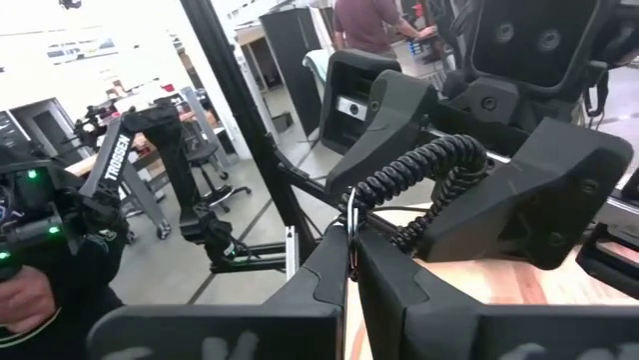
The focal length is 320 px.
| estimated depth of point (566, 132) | 11.8 cm. |
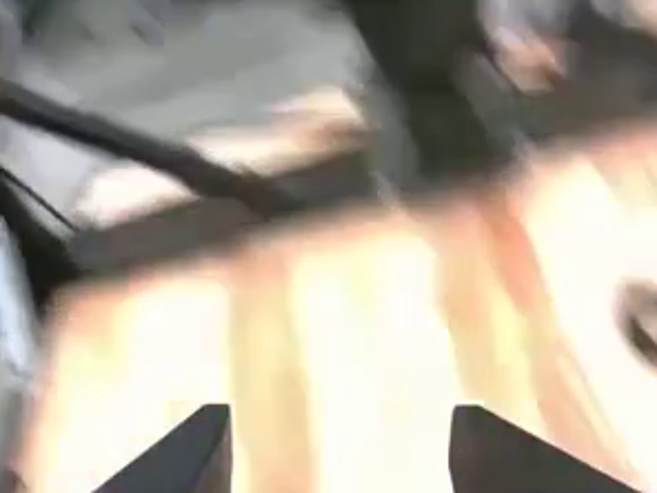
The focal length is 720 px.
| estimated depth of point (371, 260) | 54.7 cm. |
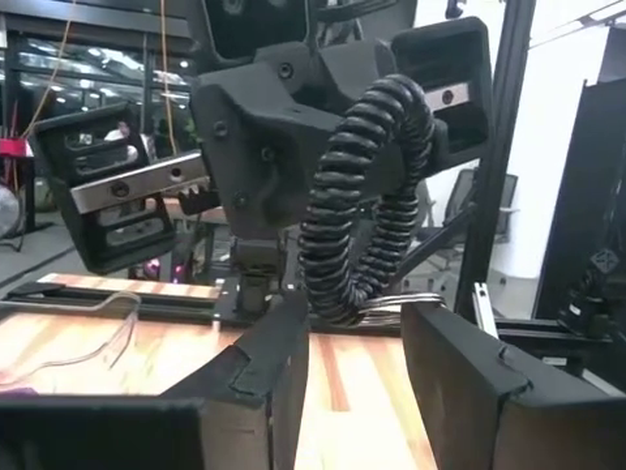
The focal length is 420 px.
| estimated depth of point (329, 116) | 12.7 cm. |
